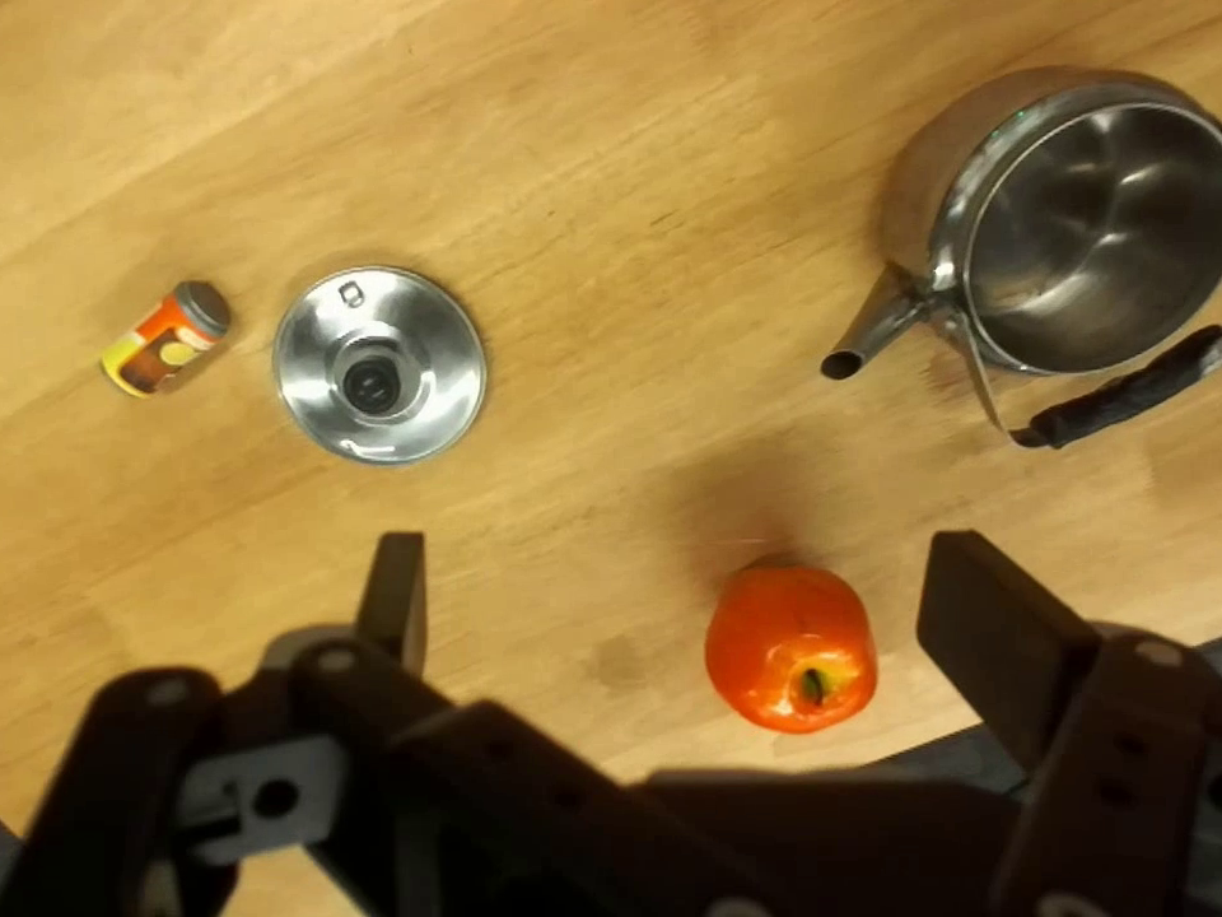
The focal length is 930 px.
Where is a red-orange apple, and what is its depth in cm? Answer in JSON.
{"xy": [792, 650], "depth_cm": 40.3}
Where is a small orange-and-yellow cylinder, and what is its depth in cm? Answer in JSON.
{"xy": [166, 339], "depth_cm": 39.5}
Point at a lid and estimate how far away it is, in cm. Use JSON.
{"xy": [379, 364], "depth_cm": 40.0}
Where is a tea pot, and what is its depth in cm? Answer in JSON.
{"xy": [959, 192], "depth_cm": 33.2}
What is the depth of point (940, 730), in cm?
52.4
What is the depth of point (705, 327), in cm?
42.2
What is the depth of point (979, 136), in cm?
33.2
